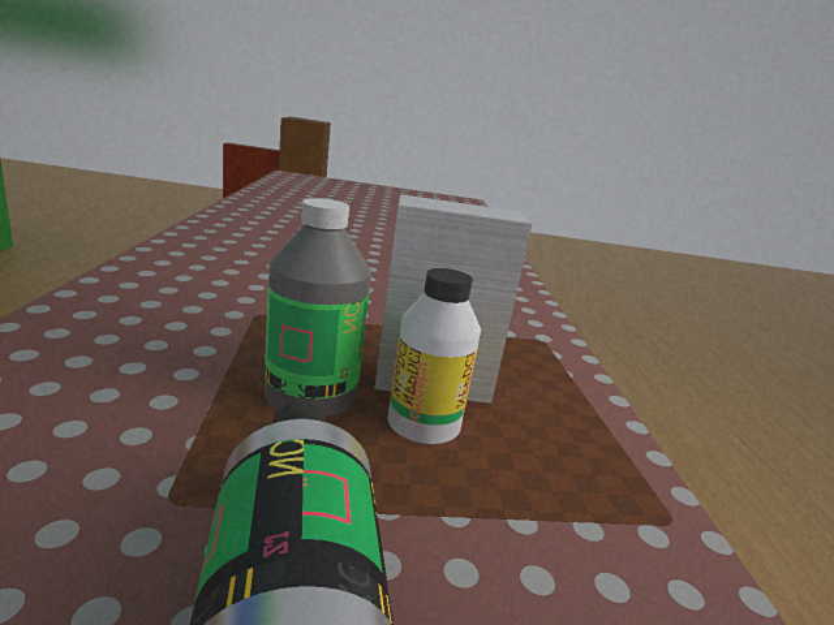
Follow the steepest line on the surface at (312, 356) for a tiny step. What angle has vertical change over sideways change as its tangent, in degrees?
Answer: 90 deg
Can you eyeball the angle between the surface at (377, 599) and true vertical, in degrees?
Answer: 40 deg
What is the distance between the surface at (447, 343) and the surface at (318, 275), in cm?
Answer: 9 centimeters
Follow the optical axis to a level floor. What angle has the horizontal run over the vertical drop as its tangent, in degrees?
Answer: 68 deg
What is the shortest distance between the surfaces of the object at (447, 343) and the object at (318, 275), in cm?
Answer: 3 centimeters
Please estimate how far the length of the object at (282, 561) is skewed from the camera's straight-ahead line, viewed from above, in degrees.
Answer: 14 deg
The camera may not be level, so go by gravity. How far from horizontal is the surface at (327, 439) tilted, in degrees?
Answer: 18 deg
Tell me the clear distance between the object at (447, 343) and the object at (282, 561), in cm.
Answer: 7 centimeters
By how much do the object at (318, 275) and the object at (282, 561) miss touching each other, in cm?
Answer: 6 centimeters
